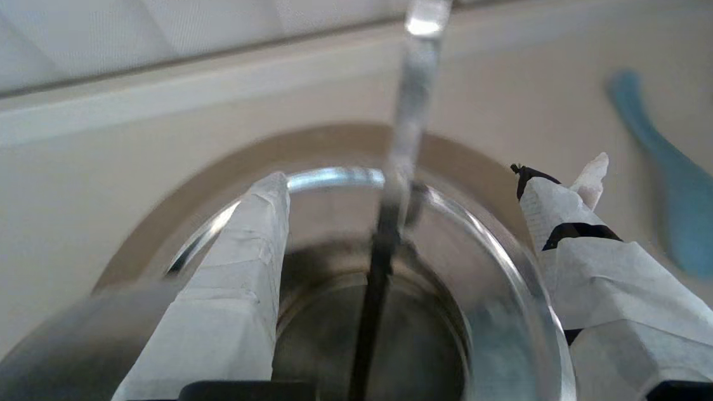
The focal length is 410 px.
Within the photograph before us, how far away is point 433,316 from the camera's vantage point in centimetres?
24.4

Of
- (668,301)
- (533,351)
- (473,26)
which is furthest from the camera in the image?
(473,26)

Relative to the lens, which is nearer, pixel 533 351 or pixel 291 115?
pixel 533 351

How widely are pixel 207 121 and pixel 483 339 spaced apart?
24.6cm

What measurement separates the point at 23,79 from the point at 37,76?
0.010 metres

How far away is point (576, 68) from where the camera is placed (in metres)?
0.312

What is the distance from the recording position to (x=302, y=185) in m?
0.277

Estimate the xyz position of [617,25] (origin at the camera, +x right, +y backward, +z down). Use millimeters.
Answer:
(217, -325, -146)

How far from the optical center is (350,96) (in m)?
0.314

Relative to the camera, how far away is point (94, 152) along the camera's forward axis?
308mm

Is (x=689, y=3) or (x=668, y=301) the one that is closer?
(x=668, y=301)

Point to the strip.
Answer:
[414, 91]

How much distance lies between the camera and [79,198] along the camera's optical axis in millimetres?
292

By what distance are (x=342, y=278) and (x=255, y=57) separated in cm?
17.4

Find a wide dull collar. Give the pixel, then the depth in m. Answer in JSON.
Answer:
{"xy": [468, 166], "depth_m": 0.277}

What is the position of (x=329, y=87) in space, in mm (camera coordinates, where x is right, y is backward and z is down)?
(-21, -319, -88)

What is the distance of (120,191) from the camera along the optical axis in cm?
29.1

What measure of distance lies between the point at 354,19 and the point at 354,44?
2.0 cm

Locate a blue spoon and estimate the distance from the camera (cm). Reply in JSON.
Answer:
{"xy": [683, 205], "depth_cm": 25.6}

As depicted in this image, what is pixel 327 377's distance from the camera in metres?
0.231
